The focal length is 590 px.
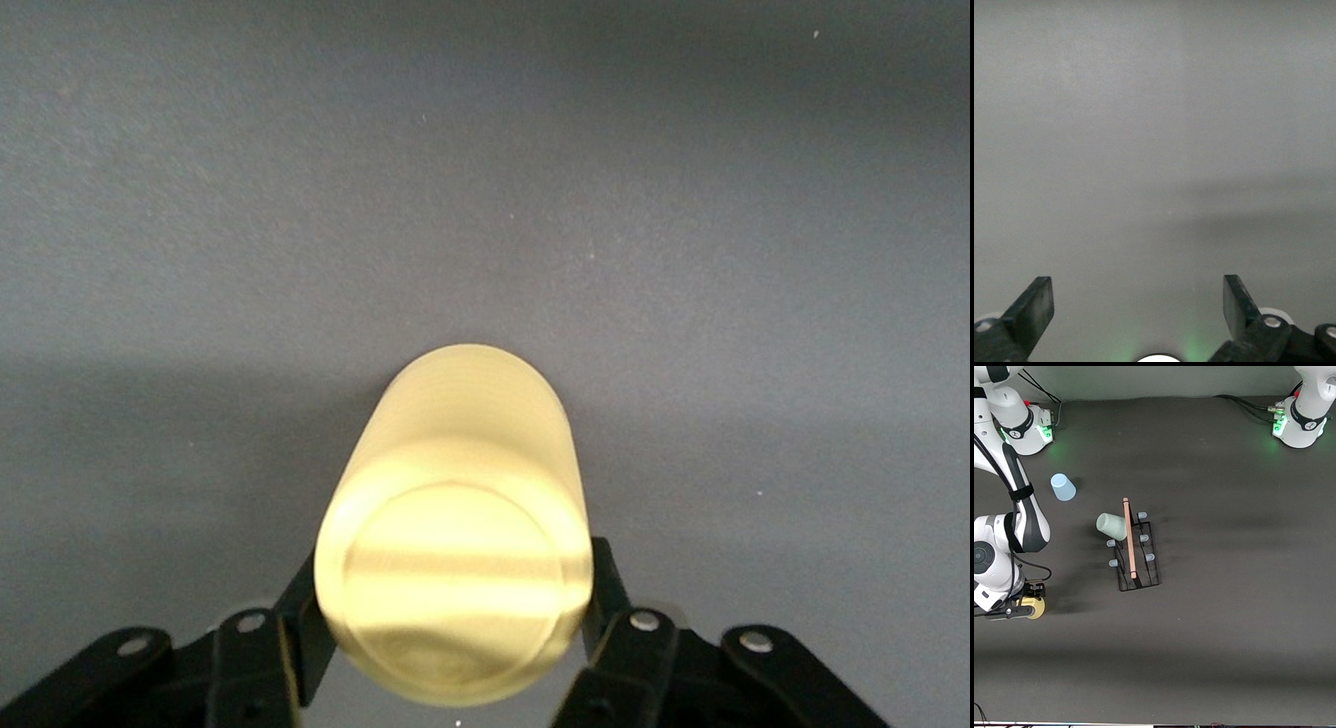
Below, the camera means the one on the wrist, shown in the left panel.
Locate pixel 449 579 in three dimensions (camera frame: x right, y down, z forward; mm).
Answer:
(-8, 43, 117)

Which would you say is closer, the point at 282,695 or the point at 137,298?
the point at 282,695

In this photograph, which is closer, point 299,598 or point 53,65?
point 299,598

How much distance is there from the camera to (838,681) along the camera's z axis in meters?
0.094

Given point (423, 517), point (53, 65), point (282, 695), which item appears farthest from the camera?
point (53, 65)

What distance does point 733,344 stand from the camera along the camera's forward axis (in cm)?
20.8

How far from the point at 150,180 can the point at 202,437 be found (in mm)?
83

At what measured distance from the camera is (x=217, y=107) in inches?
7.14

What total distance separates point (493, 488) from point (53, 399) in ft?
0.510

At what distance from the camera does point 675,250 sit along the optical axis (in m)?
0.202

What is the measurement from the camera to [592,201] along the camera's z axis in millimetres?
197

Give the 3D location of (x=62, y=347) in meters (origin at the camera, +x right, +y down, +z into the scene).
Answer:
(-0.134, -0.006, 0.183)

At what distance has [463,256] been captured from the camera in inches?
7.65

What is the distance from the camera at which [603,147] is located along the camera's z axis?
0.196 m

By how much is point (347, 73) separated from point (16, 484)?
168 millimetres

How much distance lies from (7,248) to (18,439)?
0.194ft

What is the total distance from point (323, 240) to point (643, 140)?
11.2cm

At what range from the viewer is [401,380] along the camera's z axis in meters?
0.180

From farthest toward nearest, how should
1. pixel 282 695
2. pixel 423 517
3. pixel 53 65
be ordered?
pixel 53 65
pixel 423 517
pixel 282 695

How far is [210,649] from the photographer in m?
0.111

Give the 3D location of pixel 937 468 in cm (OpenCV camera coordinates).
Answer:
(17.2, 3.9, 22.2)

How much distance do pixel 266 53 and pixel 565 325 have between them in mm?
129

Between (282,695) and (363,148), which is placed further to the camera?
(363,148)
